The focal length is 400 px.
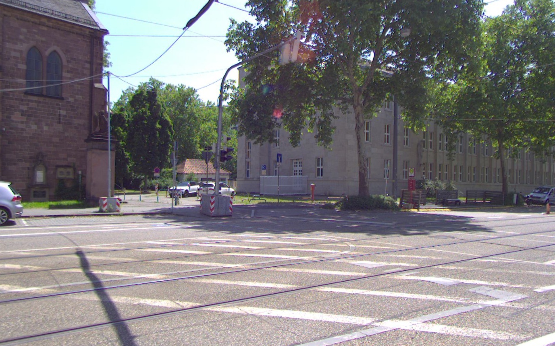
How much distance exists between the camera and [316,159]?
41.8m

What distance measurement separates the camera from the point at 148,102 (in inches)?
2067

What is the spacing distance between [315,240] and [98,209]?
11.0m

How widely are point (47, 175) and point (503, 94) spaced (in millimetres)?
34320

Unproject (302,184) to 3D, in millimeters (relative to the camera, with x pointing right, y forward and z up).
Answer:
(2635, 42041, -1201)

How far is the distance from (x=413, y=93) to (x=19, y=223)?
22.4 meters

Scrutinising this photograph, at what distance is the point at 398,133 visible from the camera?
4351 cm

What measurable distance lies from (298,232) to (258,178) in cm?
3139

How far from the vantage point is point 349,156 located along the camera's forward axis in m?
38.7

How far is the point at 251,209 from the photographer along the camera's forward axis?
68.0 ft

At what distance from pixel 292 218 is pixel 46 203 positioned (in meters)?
11.7

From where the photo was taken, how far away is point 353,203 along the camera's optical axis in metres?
24.2

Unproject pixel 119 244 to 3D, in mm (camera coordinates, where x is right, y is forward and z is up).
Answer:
(-3654, 8948, -1577)

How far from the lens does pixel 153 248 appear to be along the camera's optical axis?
8.29m

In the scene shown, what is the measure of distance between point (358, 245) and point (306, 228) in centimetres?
355

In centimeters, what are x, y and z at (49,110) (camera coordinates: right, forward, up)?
(-1218, 2056, 320)

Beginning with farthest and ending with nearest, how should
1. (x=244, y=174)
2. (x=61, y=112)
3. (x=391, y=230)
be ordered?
(x=244, y=174), (x=61, y=112), (x=391, y=230)

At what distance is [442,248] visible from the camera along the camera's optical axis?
924cm

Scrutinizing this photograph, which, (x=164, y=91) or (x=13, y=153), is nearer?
(x=13, y=153)

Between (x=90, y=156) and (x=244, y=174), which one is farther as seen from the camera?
(x=244, y=174)

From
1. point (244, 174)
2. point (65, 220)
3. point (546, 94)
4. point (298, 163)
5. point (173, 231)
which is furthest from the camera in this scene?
point (244, 174)

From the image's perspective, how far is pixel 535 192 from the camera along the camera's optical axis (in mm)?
40888

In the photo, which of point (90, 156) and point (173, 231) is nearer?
point (173, 231)
